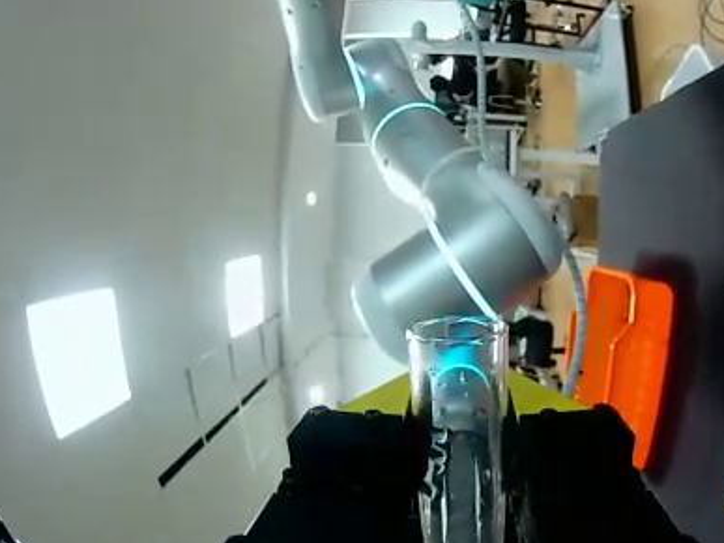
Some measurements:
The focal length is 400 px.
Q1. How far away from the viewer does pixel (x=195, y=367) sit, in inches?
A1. Roughly 99.2in

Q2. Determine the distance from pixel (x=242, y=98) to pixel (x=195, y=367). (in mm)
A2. Roughly 2059mm

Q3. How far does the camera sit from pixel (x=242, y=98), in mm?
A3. Roughly 2927mm

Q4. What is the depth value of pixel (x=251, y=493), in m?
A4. Roughly 3.067m

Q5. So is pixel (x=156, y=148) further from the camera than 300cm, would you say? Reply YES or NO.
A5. NO

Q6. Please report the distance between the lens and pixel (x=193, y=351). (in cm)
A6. Roughly 251.7cm

